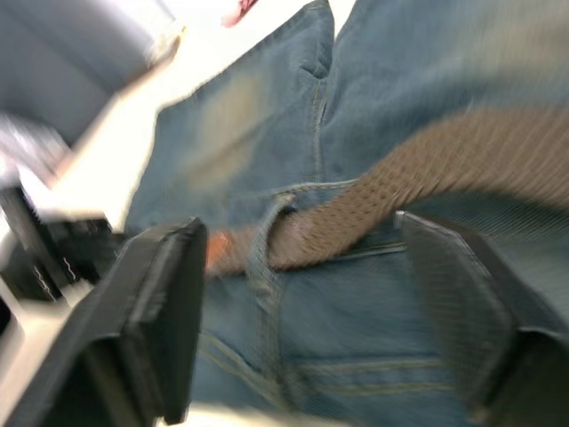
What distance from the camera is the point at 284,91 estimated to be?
0.315 metres

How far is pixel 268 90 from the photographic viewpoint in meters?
0.333

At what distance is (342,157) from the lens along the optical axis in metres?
0.211

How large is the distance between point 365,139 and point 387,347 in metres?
0.125

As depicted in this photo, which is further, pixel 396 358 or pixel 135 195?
pixel 135 195

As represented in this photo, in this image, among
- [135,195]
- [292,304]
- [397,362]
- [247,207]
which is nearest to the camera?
[397,362]

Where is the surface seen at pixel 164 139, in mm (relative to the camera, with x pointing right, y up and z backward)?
(-138, 82, -404)

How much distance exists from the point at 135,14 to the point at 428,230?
100.5cm

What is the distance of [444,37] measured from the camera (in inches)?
9.11

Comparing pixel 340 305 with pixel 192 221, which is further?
pixel 340 305

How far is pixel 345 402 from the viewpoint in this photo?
0.128 meters

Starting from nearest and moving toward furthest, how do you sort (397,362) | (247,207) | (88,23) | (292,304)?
(397,362), (292,304), (247,207), (88,23)

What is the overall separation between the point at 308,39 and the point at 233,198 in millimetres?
194

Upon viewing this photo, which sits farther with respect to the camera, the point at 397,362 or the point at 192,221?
the point at 397,362

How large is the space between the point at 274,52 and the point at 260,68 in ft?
0.076

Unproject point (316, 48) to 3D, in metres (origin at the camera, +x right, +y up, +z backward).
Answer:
(0.030, 0.152, -0.326)

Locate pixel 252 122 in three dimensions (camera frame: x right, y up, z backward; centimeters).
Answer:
(-2.8, 7.9, -31.3)

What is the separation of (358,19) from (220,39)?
11.87 inches

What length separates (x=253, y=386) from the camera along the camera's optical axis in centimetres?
15.9

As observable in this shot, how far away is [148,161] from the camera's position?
1.307 feet

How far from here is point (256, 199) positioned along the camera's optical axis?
235 mm

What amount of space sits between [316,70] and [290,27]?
10.2 centimetres

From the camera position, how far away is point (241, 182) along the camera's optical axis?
0.263 metres
